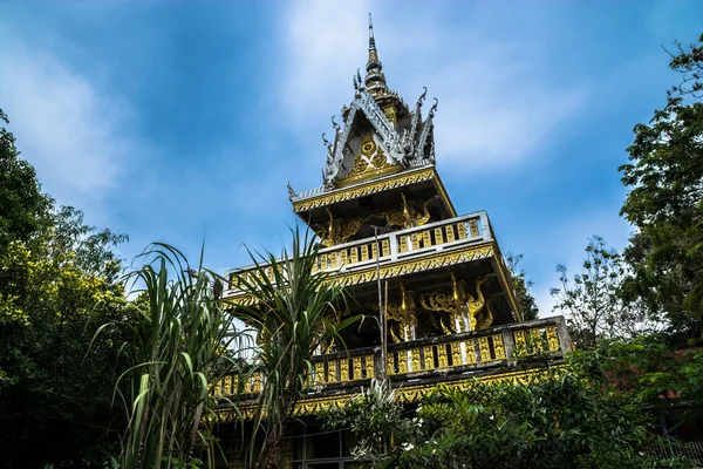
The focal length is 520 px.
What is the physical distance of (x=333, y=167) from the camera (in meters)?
13.7

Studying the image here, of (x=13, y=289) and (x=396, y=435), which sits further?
(x=13, y=289)

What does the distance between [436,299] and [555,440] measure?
6.88m

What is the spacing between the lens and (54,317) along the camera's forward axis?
8.12 meters

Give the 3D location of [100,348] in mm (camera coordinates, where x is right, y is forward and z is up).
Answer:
(-3766, 7770, -1712)

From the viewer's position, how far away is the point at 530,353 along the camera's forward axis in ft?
18.0

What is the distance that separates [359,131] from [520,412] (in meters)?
11.3

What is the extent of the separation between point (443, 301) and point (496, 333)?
117 inches

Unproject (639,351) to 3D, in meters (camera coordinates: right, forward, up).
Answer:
(4.93, 8.88, -2.00)

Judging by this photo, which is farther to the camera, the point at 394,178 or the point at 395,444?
the point at 394,178

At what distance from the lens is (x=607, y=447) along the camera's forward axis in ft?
12.7

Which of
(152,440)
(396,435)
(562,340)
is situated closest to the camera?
(152,440)

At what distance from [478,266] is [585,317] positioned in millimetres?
12527

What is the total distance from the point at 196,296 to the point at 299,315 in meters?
0.82

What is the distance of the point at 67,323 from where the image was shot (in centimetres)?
829

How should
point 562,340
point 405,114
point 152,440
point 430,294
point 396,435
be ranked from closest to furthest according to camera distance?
point 152,440 < point 396,435 < point 562,340 < point 430,294 < point 405,114

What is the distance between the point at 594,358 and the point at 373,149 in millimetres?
10183

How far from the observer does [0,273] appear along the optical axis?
309 inches

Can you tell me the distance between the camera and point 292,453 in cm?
846

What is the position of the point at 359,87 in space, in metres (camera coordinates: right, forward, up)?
(0.22, 14.80, 4.20)

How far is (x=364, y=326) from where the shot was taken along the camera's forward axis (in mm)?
12594

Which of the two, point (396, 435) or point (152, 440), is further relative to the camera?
point (396, 435)

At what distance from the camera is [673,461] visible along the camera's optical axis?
14.5 ft
